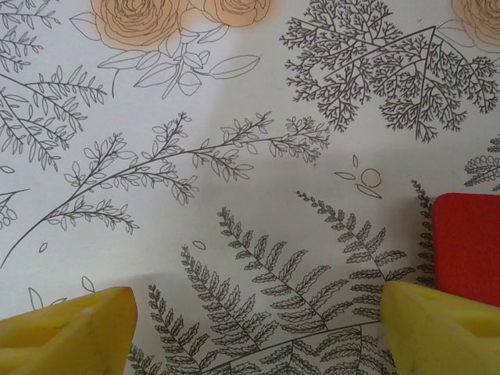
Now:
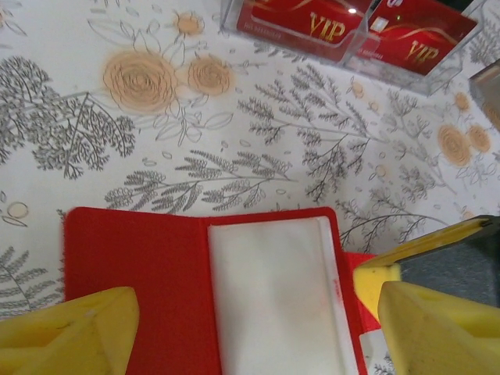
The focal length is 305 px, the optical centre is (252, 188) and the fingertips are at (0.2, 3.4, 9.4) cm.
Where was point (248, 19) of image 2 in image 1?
out of view
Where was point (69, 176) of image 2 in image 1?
[421, 139]
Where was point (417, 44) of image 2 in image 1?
out of view
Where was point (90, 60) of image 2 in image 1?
out of view
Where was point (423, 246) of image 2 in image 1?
out of view
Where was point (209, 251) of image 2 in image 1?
out of view
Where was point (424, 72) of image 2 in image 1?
out of view
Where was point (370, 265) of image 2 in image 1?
out of view
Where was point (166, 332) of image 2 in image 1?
out of view
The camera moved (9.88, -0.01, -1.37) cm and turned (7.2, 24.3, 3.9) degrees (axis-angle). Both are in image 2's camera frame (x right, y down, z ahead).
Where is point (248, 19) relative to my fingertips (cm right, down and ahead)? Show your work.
In image 1: out of view, so can't triangulate
Depth by eye ≈ 20.2 cm
Right of the camera = (x - centre x) * depth / focal length = (248 - 252) * 20.2 / 305 = -0.3 cm
Down from the camera = (y - centre y) * depth / focal length = (19 - 188) * 20.2 / 305 = -11.2 cm
From the fingertips = (right, down, depth) - fingertips = (-0.3, -11.2, 20.2) - (0.2, 3.4, 9.4) = (-0.5, -14.6, 10.8) cm
Would closing now pinch that exact spot? no
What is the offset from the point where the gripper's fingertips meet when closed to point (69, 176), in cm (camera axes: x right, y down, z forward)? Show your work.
In image 1: (421, 139)
Lens distortion: small
Without the rotation = (421, 139) rotated by (-7.2, -24.3, -3.9) degrees = (274, 176)
Parallax in x = 274 - 69 = 205 px
Pixels from centre = 274 - 252 = 22 px
Depth = (focal length * move right - pixels from centre * move ahead) / parallax = (305 * 9.88 - 22 * (-1.37)) / 205 = (3013.4 - (-30.14)) / 205 = 3043.54 / 205 = 14.8 cm
Right of the camera = (x - centre x) * depth / focal length = (69 - 252) * 14.8 / 305 = -8.9 cm
Down from the camera = (y - centre y) * depth / focal length = (176 - 188) * 14.8 / 305 = -0.6 cm
From the fingertips = (right, down, depth) - fingertips = (-8.9, -0.6, 14.8) - (0.2, 3.4, 9.4) = (-9.1, -4.0, 5.4) cm
Would closing now pinch that exact spot? no
